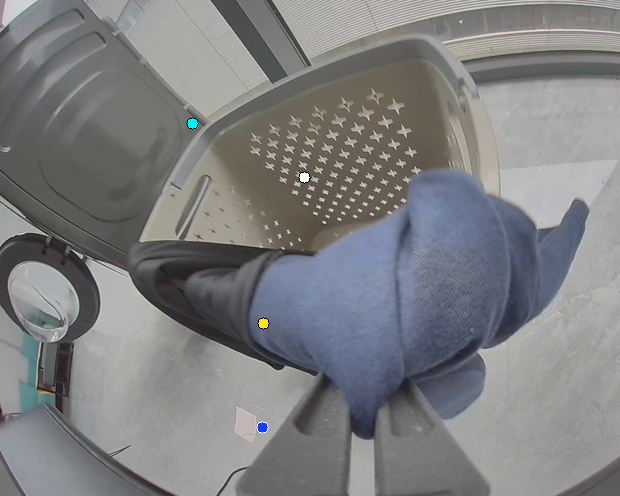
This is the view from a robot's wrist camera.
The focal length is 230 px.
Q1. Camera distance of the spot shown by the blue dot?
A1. 454 mm

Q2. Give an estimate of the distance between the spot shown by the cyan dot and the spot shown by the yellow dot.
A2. 559 mm

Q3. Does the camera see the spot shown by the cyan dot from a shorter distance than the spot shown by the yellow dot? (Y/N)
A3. N

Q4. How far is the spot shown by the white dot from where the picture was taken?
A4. 402 mm

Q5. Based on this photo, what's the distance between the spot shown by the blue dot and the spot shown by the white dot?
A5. 536 mm

